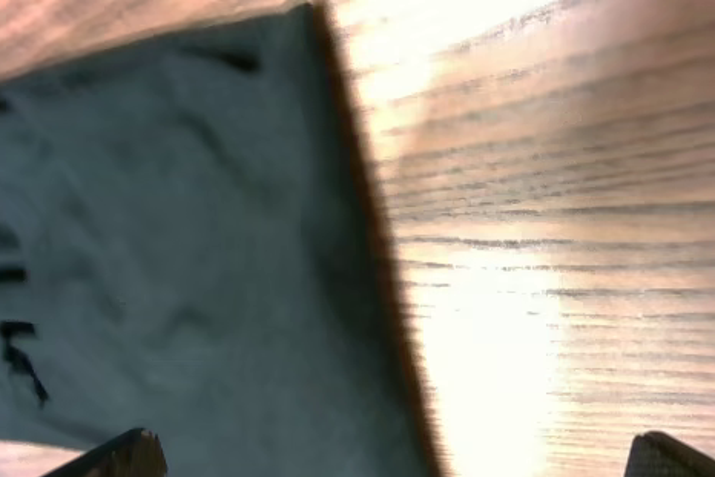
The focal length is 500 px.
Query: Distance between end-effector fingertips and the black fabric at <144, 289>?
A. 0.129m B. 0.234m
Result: A.
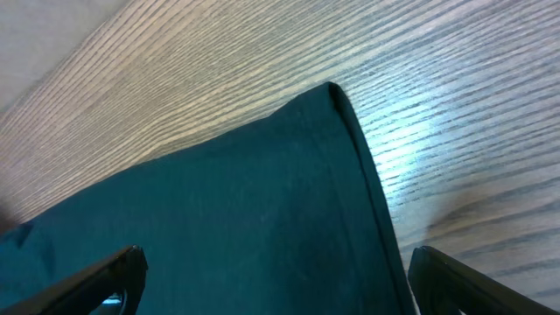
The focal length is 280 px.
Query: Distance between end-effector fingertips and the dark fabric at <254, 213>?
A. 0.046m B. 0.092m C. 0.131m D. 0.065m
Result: B.
